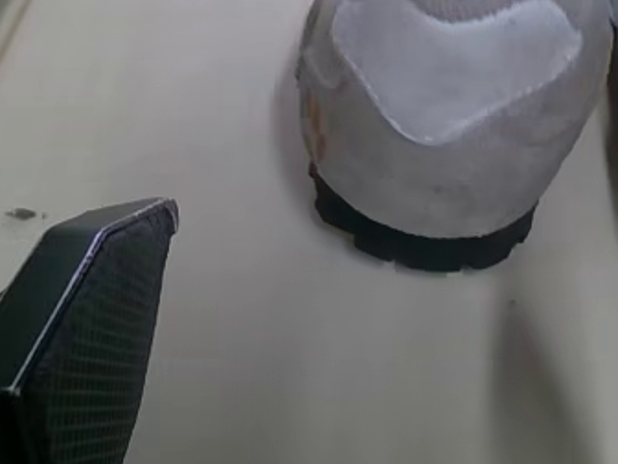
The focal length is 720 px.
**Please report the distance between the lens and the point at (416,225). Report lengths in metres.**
0.141

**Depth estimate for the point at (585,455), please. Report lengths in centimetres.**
13.2

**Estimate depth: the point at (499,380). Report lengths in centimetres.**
14.0

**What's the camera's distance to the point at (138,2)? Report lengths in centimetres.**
20.0

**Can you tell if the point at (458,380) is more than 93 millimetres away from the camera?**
Yes.

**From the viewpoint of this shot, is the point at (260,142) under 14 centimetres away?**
No.

